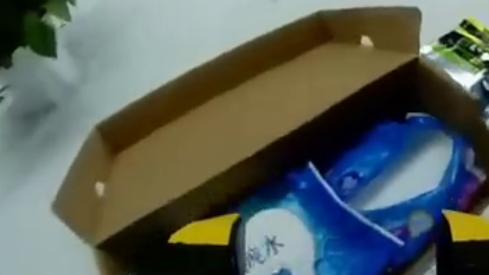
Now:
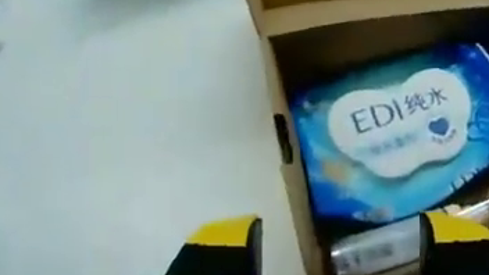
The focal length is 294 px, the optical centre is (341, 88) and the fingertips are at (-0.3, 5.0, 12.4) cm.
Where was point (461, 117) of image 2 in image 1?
[304, 261]
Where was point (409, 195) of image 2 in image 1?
out of view
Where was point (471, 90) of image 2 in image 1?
[312, 224]
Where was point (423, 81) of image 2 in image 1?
[256, 229]
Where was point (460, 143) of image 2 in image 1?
out of view
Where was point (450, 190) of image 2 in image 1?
out of view
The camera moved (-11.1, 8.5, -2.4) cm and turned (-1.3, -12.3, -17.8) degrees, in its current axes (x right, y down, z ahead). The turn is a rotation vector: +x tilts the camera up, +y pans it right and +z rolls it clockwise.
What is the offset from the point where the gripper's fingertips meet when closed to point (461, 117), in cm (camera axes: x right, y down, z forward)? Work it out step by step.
In image 1: (304, 261)
Lens distortion: too large to triangulate
Estimated depth ≈ 20.6 cm
Right of the camera ≈ 9.0 cm
Down from the camera ≈ 2.2 cm
From the fingertips = (right, down, depth) − fingertips = (9.0, 2.2, 20.6) − (-0.3, 5.0, 12.4) = (9.3, -2.8, 8.2) cm
If I closed now, would that point be between the fingertips? no
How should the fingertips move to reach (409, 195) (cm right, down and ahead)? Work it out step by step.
In image 1: out of view, so can't triangulate
Estimated depth ≈ 18.2 cm
Right of the camera ≈ 4.5 cm
Down from the camera ≈ 7.1 cm
From the fingertips = (right, down, depth) − fingertips = (4.5, 7.1, 18.2) − (-0.3, 5.0, 12.4) = (4.8, 2.1, 5.8) cm
If I closed now, would that point be between the fingertips? no
